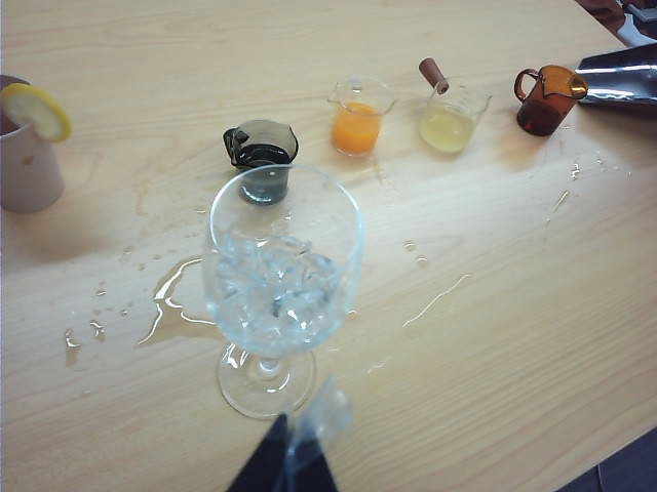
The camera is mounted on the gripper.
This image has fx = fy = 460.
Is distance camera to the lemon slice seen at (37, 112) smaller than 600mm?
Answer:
yes
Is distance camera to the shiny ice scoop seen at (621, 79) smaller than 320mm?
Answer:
no
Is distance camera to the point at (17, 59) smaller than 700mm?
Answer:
yes
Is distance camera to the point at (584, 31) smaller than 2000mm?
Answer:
yes
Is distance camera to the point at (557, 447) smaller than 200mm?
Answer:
no
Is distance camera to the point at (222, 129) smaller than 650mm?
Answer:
yes
